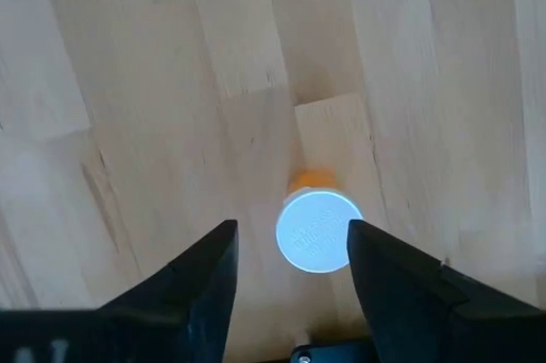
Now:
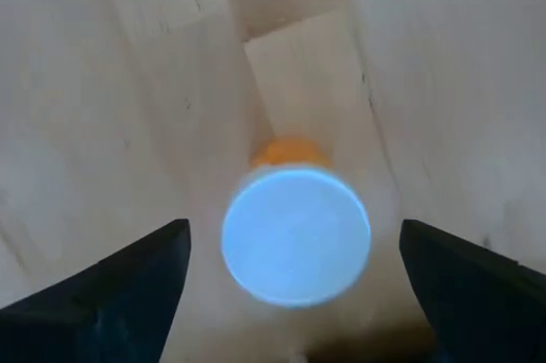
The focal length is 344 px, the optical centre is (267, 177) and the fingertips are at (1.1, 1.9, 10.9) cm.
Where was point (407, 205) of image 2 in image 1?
[393, 226]
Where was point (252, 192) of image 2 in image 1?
[296, 203]
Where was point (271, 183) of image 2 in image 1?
[308, 198]
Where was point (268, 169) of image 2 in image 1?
[307, 189]
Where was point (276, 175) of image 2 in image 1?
[311, 193]
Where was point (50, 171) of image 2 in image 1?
[151, 178]
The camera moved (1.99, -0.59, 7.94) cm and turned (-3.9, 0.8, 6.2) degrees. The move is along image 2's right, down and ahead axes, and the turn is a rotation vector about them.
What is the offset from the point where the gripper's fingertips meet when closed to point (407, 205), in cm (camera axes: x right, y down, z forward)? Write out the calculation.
Match in image 1: (393, 226)
Lens distortion: small
Without the rotation = (393, 226) rotated by (3.9, -0.8, -6.2) degrees = (390, 189)
Disparity in x = 390 - 407 = -17 px
Pixels from centre = 390 - 267 = 123 px
Depth = (focal length * move right - pixels from centre * move ahead) / disparity = (344 * 1.99 - 123 * 7.94) / (-17) = (684.56 - 976.62) / (-17) = -292.06 / (-17) = 17.2 cm
Right of the camera = (x - centre x) * depth / focal length = (407 - 267) * 17.2 / 344 = 7.0 cm
Down from the camera = (y - centre y) * depth / focal length = (205 - 177) * 17.2 / 344 = 1.4 cm
From the fingertips = (right, down, depth) - fingertips = (7.0, 1.4, 17.2) - (1.1, 1.9, 10.9) = (5.9, -0.5, 6.3) cm
Between the fingers? no
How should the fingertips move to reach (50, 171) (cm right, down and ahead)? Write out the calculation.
Match in image 1: (151, 178)
Lens distortion: small
Without the rotation = (151, 178) rotated by (3.9, -0.8, -6.2) degrees = (145, 167)
Disparity in x = 145 - 50 = 95 px
Pixels from centre = 145 - 267 = -122 px
Depth = (focal length * move right - pixels from centre * move ahead) / disparity = (344 * 1.99 - (-122) * 7.94) / 95 = (684.56 - (-968.68)) / 95 = 1653.24 / 95 = 17.4 cm
Right of the camera = (x - centre x) * depth / focal length = (50 - 267) * 17.4 / 344 = -11.0 cm
Down from the camera = (y - centre y) * depth / focal length = (171 - 177) * 17.4 / 344 = -0.3 cm
From the fingertips = (right, down, depth) - fingertips = (-11.0, -0.3, 17.4) - (1.1, 1.9, 10.9) = (-12.1, -2.2, 6.5) cm
Between the fingers? no
